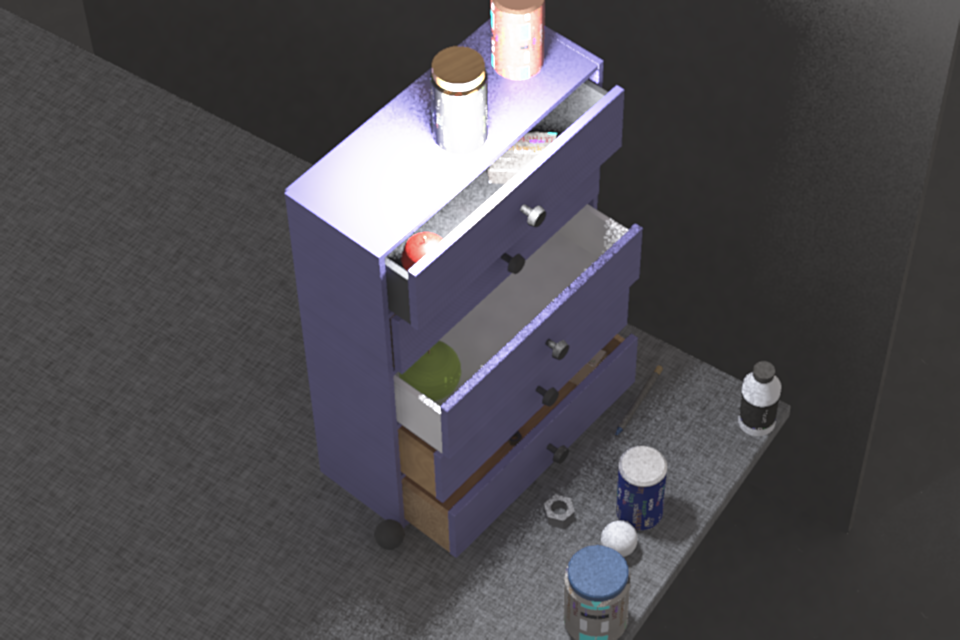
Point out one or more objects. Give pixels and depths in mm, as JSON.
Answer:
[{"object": "nut", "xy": [562, 504], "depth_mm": 3145}]

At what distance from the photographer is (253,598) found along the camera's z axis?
3072 millimetres

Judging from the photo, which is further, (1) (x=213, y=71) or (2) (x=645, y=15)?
(1) (x=213, y=71)

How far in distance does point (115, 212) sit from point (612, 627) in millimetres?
1076

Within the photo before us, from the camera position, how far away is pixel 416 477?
3.019 metres

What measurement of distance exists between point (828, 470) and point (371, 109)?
104.1cm

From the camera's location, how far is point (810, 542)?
408.1cm

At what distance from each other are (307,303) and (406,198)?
24.5 cm

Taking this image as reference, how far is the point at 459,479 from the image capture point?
301.0 centimetres

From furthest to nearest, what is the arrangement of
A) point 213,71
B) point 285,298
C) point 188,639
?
point 213,71 → point 285,298 → point 188,639

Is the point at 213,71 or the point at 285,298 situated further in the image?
the point at 213,71

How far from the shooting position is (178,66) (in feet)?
14.109

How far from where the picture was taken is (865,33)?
3167 mm

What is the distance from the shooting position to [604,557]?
2.952 m

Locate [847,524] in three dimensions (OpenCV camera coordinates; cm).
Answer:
(66.8, 37.2, 406.7)

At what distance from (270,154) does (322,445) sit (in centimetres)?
62.8

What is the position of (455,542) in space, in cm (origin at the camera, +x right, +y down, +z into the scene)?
(-3.4, 30.5, 306.2)

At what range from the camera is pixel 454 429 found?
9.409 ft
